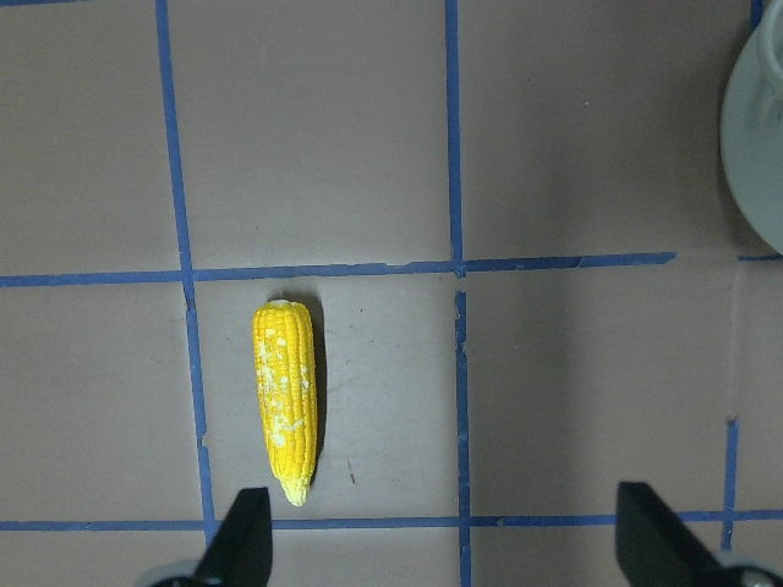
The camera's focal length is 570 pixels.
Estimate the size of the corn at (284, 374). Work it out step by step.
Actual size ≈ 18.2 cm
Edges: (280, 299), (293, 504)
Apparent size = √((293 − 280)² + (504 − 299)²) = 205 px
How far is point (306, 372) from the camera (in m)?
0.467
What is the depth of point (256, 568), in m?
0.131
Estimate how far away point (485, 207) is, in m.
0.477
